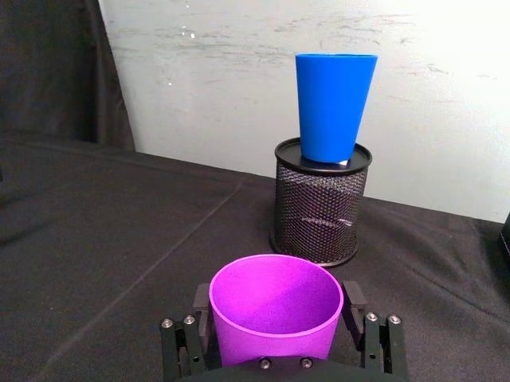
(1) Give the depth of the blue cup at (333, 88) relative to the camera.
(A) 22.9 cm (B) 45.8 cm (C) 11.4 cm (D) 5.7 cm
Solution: (A)
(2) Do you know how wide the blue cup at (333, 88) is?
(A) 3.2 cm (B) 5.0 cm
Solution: (B)
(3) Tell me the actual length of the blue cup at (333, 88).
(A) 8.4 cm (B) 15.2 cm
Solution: (A)
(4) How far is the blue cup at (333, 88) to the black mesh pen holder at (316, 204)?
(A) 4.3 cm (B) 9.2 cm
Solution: (B)
